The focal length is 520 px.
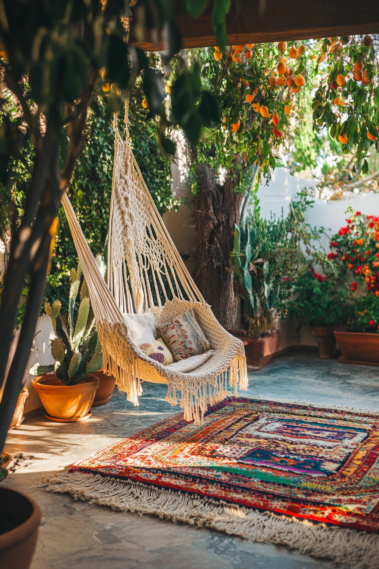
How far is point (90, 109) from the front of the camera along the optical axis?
279cm

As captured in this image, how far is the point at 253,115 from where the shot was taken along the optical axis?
4.05m

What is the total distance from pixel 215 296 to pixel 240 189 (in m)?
0.95

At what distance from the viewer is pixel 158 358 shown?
293cm

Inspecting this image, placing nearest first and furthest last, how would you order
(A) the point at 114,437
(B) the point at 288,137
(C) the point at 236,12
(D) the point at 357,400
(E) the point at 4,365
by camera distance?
(E) the point at 4,365 → (C) the point at 236,12 → (A) the point at 114,437 → (D) the point at 357,400 → (B) the point at 288,137

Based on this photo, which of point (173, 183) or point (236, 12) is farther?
point (173, 183)

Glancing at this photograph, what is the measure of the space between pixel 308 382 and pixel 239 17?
285 cm

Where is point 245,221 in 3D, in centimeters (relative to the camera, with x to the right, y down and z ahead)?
(49, -56, 461)

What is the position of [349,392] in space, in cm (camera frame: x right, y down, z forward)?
(112, 75, 362)

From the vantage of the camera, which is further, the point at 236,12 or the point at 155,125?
the point at 155,125

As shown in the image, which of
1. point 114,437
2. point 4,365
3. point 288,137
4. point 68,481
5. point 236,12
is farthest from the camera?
point 288,137

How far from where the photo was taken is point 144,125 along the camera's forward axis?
3883 millimetres

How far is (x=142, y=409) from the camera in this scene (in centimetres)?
324

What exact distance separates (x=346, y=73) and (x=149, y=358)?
4.89 feet

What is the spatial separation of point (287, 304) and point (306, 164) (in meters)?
3.62

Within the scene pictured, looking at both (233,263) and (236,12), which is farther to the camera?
(233,263)

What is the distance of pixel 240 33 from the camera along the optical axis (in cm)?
171

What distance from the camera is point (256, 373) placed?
426 cm

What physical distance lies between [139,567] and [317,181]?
5032mm

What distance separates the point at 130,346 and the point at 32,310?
141cm

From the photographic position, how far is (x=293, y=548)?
164 centimetres

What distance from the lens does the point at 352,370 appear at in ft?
14.3

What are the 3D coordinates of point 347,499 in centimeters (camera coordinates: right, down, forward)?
(60, 81, 195)
